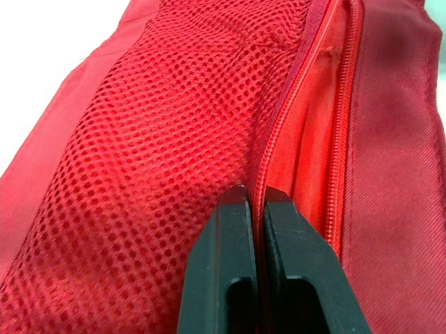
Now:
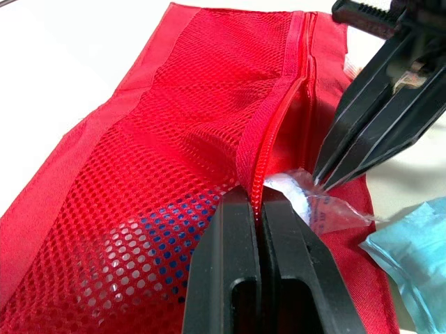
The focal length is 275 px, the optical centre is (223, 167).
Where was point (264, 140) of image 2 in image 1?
moved
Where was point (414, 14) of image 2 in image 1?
out of view
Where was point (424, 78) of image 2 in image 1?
out of view
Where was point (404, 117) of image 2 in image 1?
out of view
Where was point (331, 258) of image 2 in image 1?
on the gripper
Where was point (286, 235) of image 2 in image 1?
on the gripper
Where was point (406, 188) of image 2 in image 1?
out of view
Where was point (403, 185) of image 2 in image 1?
out of view
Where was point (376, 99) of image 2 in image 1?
out of view
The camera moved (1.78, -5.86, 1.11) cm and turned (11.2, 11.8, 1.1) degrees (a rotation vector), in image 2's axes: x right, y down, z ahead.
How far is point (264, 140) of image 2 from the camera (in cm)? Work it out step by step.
Match in image 1: it moved, so can't triangulate
Depth ≈ 8.8 cm
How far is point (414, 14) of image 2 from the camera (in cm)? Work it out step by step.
Match in image 1: out of view, so can't triangulate
Depth ≈ 11.0 cm
